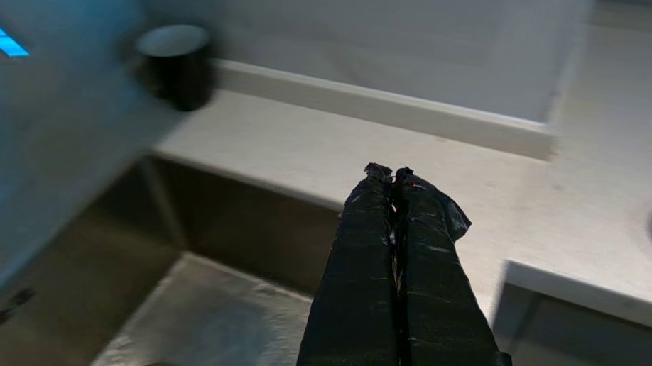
Do you know how wide the black cup is?
My estimate is 8.8 cm.

From where this photo was taken, how far away is the black cup?
Depth: 64.5 cm.

